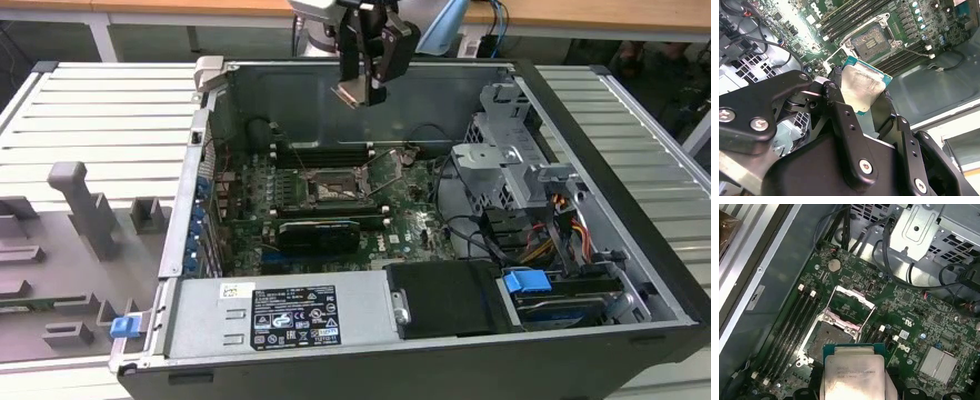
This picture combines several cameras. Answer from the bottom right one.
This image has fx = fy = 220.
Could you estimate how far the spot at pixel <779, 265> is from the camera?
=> 24 centimeters
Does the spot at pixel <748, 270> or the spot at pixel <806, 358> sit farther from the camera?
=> the spot at pixel <806, 358>
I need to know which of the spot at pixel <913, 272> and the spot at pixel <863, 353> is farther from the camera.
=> the spot at pixel <913, 272>
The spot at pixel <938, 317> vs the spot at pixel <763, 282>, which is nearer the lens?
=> the spot at pixel <763, 282>
